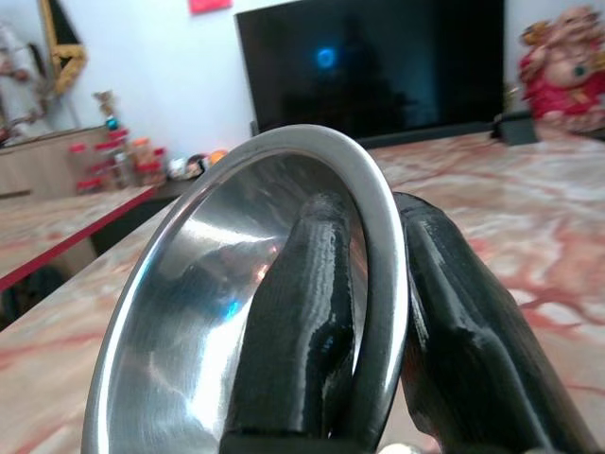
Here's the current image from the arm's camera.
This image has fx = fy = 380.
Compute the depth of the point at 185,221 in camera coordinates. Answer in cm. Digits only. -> 15.8
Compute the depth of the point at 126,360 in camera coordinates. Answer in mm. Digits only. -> 144
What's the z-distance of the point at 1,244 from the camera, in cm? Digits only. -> 80.9
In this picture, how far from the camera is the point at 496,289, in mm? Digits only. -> 62
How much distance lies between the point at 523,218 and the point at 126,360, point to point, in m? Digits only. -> 0.451
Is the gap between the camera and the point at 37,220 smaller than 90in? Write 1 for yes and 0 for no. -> 1
